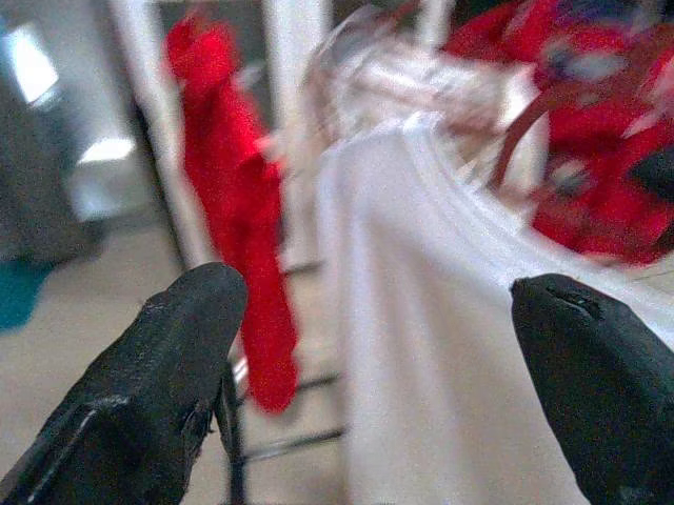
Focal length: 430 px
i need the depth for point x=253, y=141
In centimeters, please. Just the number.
40.9
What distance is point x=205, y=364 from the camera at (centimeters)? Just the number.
7.5
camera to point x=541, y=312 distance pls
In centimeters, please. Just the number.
8.8
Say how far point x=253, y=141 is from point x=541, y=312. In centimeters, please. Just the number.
36.5
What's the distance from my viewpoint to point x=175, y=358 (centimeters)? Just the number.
6.7
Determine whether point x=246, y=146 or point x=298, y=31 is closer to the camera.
point x=246, y=146
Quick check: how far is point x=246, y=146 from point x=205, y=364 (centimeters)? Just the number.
36.3
